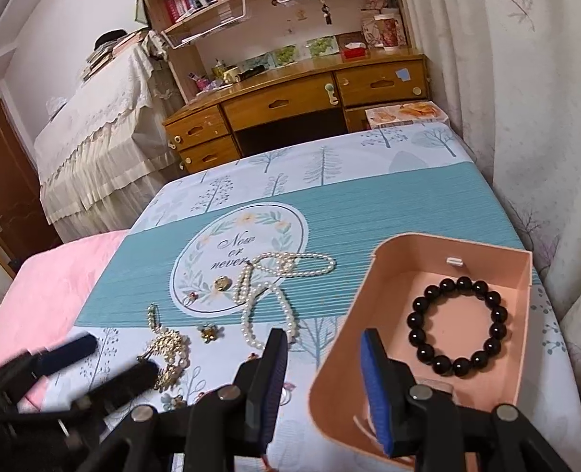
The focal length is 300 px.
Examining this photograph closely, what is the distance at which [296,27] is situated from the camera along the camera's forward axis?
130.1 cm

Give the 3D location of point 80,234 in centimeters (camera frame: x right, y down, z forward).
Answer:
(-159.3, -4.7, 180.2)

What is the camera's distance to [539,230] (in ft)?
1.160

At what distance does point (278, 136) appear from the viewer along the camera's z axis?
122.5 cm

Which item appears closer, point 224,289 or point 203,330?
point 203,330

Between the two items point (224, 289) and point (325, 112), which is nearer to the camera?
point (224, 289)

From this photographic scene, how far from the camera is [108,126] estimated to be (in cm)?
132.2

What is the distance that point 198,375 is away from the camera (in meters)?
0.257

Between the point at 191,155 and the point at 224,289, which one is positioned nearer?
the point at 224,289

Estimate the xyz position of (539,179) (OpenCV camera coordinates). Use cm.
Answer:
(37.1, -9.7, 32.0)

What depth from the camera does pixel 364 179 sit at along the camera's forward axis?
413 mm

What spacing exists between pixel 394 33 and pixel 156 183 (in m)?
1.316

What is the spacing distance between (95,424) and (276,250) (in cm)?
29.0

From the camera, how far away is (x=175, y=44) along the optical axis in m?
1.206

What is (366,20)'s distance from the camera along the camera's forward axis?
1.097m

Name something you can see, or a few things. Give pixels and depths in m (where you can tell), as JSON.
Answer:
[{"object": "pearl necklace", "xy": [269, 291]}, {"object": "pink tray", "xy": [525, 266], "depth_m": 0.181}, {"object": "black bead bracelet", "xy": [458, 326]}, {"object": "pink blanket", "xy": [48, 285]}, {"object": "gold pendant", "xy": [222, 283], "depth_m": 0.338}, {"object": "gold brooch", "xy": [168, 351], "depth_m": 0.289}]

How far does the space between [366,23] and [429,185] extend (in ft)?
4.013

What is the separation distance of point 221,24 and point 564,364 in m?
1.601
